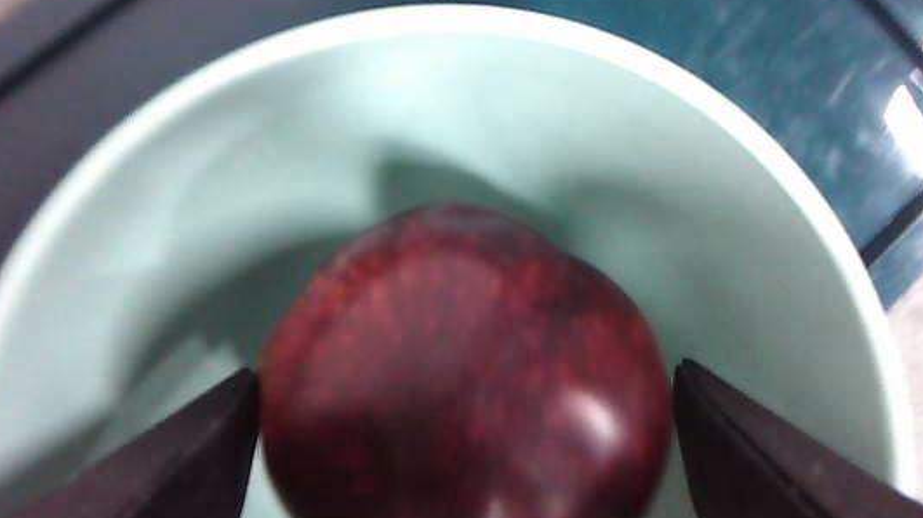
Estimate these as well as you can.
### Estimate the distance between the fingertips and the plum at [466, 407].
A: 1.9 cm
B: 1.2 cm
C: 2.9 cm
C

